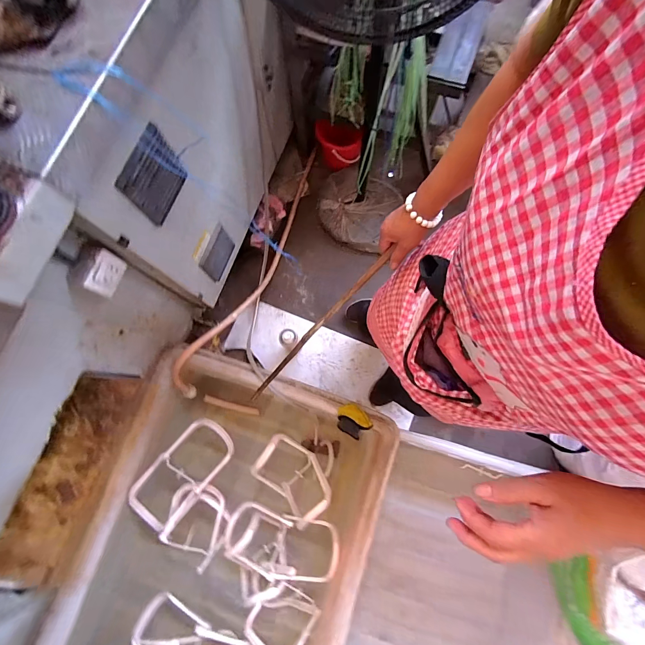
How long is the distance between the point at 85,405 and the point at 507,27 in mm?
2587

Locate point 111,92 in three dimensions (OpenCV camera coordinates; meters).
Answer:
(-0.348, -0.379, 0.524)

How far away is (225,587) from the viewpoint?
103.7 centimetres

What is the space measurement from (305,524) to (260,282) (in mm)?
886

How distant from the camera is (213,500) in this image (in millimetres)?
1007

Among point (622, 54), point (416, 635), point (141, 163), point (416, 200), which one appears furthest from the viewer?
point (416, 635)

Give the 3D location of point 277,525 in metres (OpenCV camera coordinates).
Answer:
(-0.147, 0.665, 1.040)

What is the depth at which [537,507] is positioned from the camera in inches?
11.48

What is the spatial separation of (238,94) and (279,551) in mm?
1382

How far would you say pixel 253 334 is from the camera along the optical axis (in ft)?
4.185

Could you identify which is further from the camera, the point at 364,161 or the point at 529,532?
the point at 364,161

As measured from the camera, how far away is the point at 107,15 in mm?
547

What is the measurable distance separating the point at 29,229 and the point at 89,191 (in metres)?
0.124

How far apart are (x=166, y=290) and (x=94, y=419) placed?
1.434ft

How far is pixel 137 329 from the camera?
2.927ft

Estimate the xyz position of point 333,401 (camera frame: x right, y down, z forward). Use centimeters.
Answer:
(3.4, 25.2, 100.8)

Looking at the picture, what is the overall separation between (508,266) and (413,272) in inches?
13.04

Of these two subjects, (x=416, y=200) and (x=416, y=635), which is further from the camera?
(x=416, y=635)

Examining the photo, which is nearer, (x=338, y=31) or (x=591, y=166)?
(x=591, y=166)

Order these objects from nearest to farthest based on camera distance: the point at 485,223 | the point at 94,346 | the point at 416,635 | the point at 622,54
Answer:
the point at 622,54, the point at 485,223, the point at 94,346, the point at 416,635

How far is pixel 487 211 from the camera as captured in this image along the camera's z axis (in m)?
0.227

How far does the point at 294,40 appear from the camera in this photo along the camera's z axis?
100.1cm

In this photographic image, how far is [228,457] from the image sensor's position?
1023 mm
